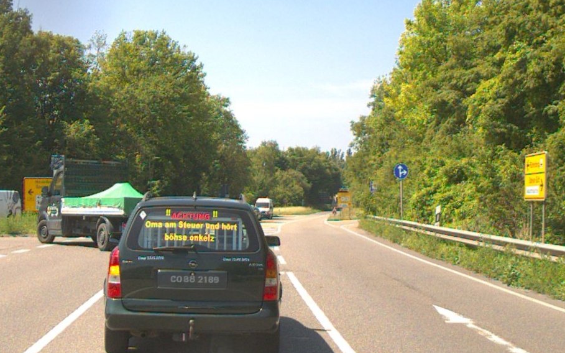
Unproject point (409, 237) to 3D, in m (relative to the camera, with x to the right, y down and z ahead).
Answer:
(4.13, 1.89, 32.94)

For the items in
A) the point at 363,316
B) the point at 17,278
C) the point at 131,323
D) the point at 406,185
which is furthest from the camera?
the point at 406,185

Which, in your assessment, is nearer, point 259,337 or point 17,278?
point 259,337

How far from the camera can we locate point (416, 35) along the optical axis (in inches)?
1928

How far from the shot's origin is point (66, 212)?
28.3 metres

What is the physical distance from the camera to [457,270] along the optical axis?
2152 cm

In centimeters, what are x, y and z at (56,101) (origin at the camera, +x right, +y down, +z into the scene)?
(-1745, -553, 7674)

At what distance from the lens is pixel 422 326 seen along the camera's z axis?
12.0 meters

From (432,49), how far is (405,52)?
1364mm

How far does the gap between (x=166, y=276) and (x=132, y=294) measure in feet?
1.15

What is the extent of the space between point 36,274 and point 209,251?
32.8ft

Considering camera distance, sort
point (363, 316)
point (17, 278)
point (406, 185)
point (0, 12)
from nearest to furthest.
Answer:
point (363, 316), point (17, 278), point (406, 185), point (0, 12)

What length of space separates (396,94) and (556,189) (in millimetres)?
36103

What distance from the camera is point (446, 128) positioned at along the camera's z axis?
153 feet

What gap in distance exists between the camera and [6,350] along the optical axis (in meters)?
9.27

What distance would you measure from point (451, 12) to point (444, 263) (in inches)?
1079

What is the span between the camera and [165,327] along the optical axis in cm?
861

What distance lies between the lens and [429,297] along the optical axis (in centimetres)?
1546

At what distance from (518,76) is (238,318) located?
82.3ft

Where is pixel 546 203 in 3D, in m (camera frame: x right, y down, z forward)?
(6.77, 0.66, 26.25)

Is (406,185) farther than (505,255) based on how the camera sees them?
Yes

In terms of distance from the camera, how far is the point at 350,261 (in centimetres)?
2368

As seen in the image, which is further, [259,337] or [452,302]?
[452,302]
